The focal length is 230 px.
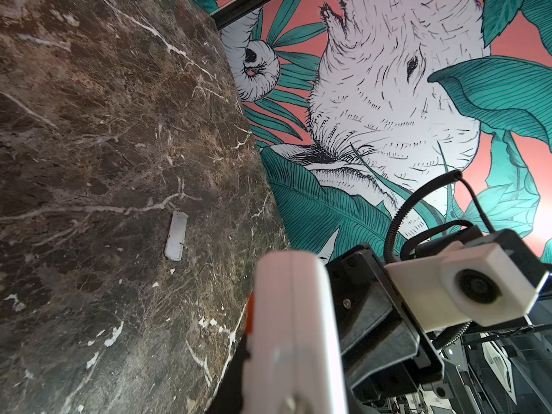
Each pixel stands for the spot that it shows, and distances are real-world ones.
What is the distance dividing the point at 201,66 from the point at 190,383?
52.8 centimetres

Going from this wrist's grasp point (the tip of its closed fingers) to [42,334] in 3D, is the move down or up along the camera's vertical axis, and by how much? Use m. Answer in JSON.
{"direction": "down", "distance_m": 0.037}

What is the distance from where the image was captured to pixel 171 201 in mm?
320

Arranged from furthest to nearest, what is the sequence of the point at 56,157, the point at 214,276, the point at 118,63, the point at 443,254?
the point at 214,276 > the point at 118,63 > the point at 56,157 > the point at 443,254

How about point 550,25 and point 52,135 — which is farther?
point 550,25

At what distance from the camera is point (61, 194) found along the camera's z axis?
20.4 centimetres

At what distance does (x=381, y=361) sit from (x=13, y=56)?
352 millimetres

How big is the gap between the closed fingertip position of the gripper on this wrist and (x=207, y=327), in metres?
0.271

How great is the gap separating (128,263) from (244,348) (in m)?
0.224

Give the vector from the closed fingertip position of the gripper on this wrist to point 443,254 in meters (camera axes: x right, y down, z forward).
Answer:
(0.106, -0.019, 0.052)

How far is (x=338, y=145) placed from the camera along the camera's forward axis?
71.5cm

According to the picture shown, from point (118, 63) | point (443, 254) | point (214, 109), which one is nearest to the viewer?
point (443, 254)

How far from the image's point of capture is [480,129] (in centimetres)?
61.2

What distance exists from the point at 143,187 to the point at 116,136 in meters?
0.059

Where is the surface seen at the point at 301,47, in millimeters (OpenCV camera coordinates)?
(75, -437, 665)

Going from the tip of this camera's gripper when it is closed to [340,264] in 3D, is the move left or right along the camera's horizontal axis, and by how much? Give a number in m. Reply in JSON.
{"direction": "right", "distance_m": 0.053}

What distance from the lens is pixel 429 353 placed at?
0.559 ft

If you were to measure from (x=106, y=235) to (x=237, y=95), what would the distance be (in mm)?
533

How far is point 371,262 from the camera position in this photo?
0.180 metres

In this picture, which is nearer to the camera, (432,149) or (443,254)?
(443,254)

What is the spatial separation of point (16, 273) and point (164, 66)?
0.333 metres

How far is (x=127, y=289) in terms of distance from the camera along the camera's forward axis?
237mm

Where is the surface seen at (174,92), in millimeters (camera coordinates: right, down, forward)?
(-167, -178, 385)

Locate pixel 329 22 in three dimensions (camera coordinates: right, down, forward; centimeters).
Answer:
(15.2, -48.4, 63.1)

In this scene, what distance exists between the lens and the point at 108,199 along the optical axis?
240mm

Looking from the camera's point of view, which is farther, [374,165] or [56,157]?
[374,165]

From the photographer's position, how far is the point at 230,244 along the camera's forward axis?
0.434m
